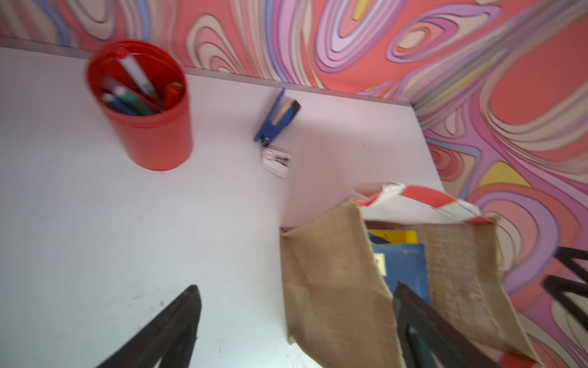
- the small white box near 276,161 or the red pen cup near 142,127 nearest fingertips: the red pen cup
- claw tip to the bag near 334,280 distance: 19cm
